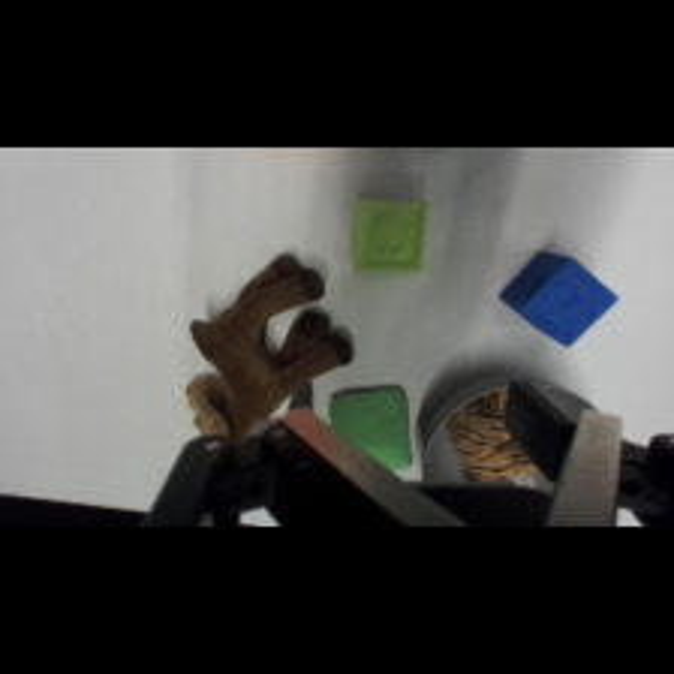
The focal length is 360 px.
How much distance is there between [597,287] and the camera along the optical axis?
0.294m

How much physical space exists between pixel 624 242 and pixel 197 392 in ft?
1.422

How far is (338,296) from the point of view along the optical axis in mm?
359

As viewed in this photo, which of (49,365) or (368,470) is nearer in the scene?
(368,470)

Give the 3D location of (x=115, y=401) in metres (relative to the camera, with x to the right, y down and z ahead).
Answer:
(-0.250, 0.068, 0.409)

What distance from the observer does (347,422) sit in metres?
0.381

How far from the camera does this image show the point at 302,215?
338 millimetres

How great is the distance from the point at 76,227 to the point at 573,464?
0.427 m

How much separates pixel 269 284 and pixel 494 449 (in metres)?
0.271

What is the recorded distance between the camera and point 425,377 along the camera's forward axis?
1.250 feet

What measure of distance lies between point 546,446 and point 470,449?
262mm

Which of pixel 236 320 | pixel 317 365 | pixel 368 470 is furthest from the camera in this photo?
pixel 317 365

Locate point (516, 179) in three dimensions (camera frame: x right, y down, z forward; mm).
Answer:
(156, -143, 320)

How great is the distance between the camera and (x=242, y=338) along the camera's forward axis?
32.2cm

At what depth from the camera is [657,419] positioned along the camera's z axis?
386 mm

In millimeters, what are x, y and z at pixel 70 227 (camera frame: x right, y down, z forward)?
(-257, -110, 349)

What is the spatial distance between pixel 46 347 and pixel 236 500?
1.338 feet

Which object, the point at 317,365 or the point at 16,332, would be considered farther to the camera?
the point at 16,332

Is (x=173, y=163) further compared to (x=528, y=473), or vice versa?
(x=528, y=473)

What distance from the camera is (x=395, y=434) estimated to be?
0.381 meters

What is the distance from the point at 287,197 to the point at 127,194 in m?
0.149

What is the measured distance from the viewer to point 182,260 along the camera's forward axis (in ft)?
1.165

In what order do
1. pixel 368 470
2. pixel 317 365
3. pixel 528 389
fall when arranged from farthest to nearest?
pixel 317 365 > pixel 528 389 > pixel 368 470
